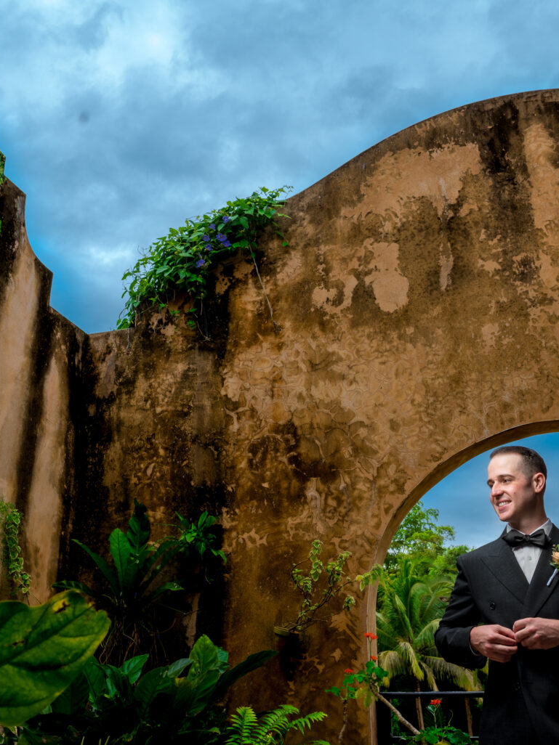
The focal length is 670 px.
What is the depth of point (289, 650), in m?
3.82
